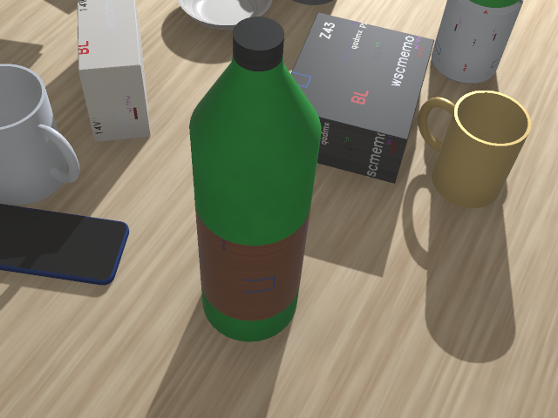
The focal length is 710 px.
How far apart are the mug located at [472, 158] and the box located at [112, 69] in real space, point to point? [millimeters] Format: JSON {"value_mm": 357}
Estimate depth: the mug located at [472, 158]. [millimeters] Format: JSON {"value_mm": 683}
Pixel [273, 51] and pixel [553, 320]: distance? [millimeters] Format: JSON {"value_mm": 413}
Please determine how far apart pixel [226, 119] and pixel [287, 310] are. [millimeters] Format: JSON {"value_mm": 234}
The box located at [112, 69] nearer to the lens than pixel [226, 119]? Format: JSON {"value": false}
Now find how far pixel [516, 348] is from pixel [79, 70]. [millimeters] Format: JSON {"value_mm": 484}
